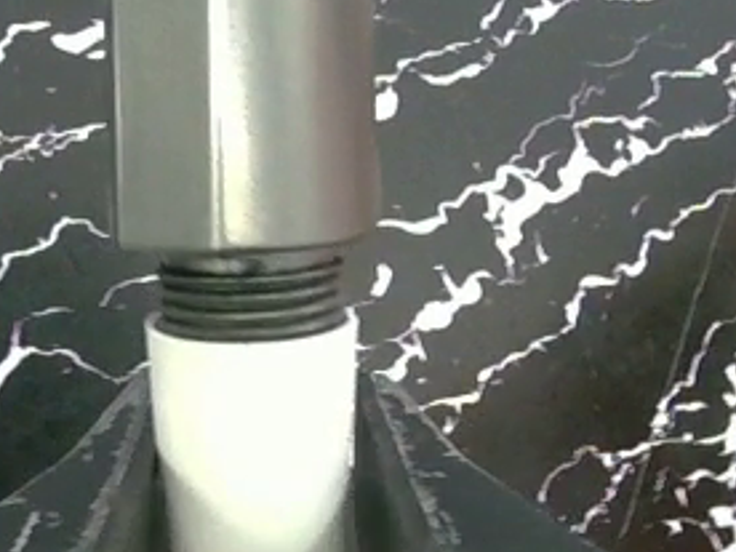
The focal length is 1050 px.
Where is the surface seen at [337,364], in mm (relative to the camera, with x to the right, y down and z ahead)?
(-4, 10, 115)

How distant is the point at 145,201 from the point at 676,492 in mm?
266

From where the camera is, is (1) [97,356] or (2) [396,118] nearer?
(1) [97,356]

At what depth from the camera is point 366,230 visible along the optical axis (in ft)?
0.37

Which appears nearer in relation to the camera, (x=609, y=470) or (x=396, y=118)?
(x=609, y=470)

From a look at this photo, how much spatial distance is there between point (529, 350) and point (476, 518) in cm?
24.3

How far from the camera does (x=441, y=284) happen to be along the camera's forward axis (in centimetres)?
32.9

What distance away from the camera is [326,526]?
116 millimetres

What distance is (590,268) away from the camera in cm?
35.9

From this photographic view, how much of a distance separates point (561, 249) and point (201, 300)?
262mm

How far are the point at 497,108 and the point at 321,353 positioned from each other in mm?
276

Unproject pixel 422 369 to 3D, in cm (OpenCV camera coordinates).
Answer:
(1.6, 2.8, 31.2)

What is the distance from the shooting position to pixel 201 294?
0.11 m

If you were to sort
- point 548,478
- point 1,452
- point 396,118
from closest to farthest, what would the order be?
point 1,452 → point 548,478 → point 396,118

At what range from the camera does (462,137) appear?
1.187 feet

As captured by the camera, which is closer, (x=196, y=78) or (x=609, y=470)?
(x=196, y=78)

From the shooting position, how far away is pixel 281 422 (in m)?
0.11

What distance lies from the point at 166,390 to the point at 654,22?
1.221ft

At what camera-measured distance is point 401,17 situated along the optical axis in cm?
37.6

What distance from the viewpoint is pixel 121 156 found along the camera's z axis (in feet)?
0.35

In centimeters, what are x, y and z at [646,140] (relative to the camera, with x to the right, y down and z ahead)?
(10.4, -5.1, 40.2)

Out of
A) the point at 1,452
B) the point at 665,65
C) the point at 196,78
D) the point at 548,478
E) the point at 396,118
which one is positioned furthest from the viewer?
the point at 665,65

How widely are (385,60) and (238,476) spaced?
0.886ft
